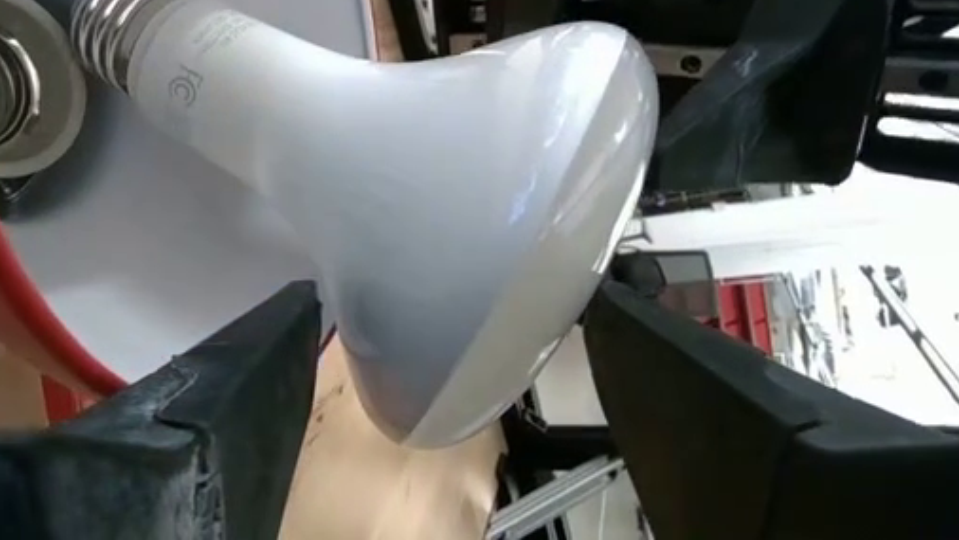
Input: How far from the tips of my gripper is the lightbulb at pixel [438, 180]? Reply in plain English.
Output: The gap between the jaw tips and the lightbulb at pixel [438, 180] is about 1.1 in.
